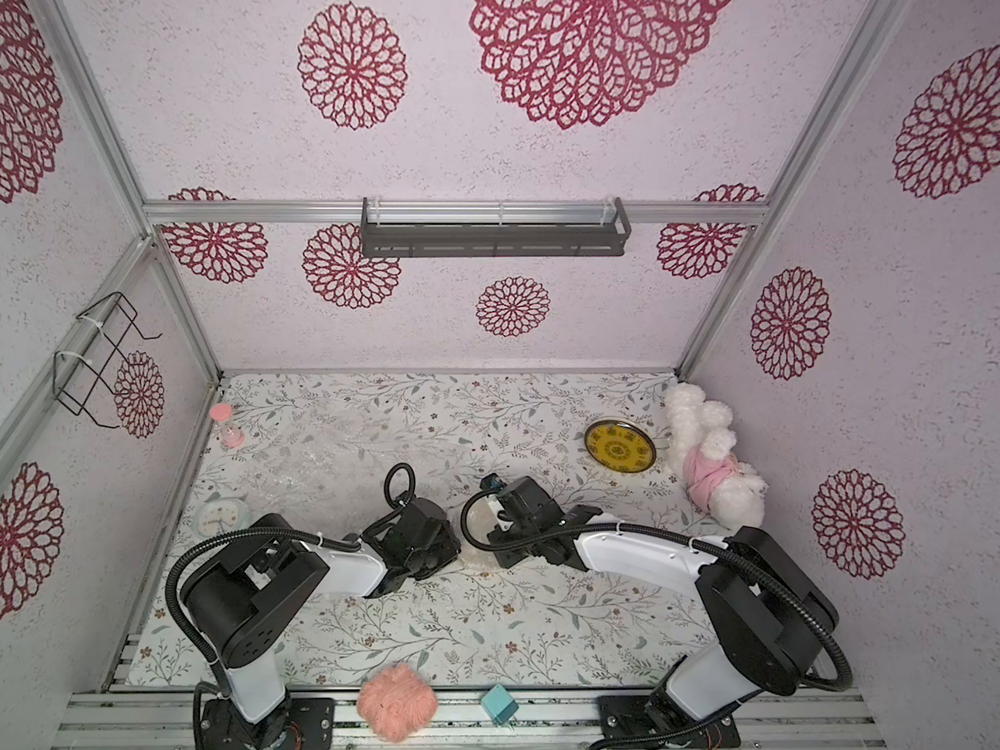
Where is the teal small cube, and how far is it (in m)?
(499, 703), 0.760 m
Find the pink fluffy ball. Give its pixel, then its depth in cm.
(397, 702), 72.3 cm
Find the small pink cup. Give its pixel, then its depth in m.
(233, 437), 1.083 m
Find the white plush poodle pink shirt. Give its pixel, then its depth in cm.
(703, 440), 93.8 cm
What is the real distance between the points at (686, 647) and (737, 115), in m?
0.895
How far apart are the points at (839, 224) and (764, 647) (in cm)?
74.0
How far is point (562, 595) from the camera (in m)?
0.887
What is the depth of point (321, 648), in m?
0.833
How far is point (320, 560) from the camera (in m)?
0.515
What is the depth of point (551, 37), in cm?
75.2
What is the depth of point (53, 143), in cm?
74.4
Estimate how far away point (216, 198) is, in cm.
94.1
